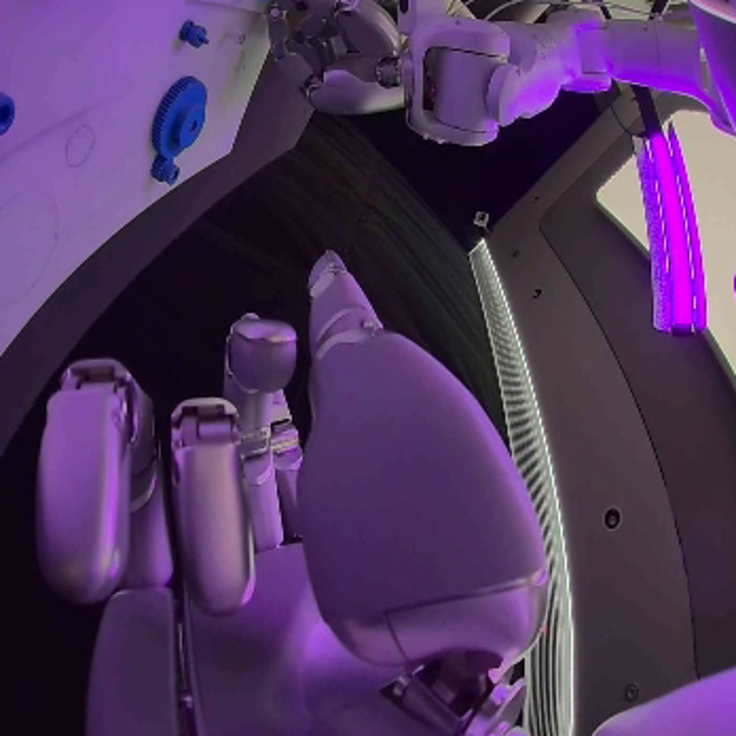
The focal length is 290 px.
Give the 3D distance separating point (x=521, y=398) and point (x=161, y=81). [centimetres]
Roughly 197 centimeters.
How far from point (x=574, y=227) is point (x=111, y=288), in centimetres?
Roughly 263 centimeters.
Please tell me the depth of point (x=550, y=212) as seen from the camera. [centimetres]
Roughly 211 centimeters.
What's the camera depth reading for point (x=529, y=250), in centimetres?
Roughly 218 centimeters.
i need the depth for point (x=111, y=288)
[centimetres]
Roughly 23 centimeters.
